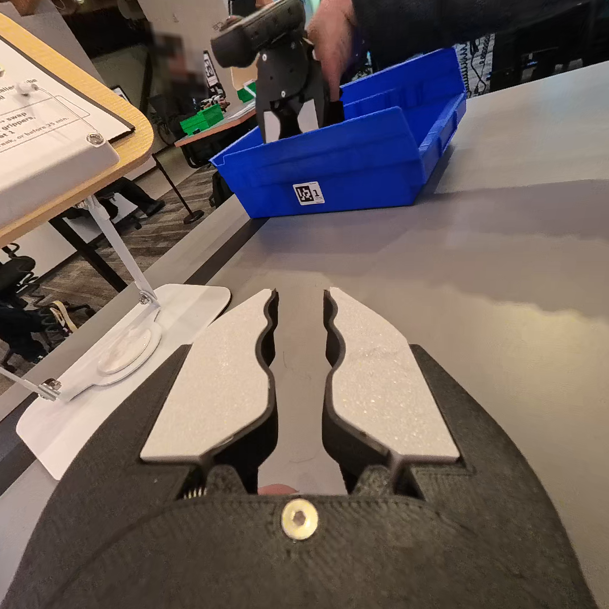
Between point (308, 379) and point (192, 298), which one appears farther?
point (192, 298)

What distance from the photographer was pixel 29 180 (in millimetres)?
204

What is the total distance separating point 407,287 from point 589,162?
21.8 cm

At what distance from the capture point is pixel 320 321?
25.5 centimetres

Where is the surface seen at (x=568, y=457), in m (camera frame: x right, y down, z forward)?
(0.120, 0.070, 0.132)

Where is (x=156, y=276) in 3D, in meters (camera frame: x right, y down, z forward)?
(-0.233, -0.043, 0.460)

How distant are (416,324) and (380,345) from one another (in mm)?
137

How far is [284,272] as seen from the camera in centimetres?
33.4

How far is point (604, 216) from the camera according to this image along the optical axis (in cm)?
22.8

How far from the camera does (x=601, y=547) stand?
0.109 m

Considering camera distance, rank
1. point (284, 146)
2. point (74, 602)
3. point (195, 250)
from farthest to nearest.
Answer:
point (195, 250) → point (284, 146) → point (74, 602)

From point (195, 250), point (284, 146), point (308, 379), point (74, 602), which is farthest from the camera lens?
point (195, 250)

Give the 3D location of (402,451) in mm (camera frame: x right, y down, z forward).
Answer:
(21, 32, 62)

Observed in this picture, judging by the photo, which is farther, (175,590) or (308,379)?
(308,379)

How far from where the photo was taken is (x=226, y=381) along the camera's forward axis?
0.079 meters

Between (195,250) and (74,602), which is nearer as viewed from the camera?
(74,602)

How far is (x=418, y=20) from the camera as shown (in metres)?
0.300

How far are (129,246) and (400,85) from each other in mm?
3584

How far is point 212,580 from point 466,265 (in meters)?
0.258

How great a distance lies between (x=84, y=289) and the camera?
2820mm

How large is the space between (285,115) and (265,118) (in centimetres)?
2.5

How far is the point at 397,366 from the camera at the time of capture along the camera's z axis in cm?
8.4

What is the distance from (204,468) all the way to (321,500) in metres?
0.026
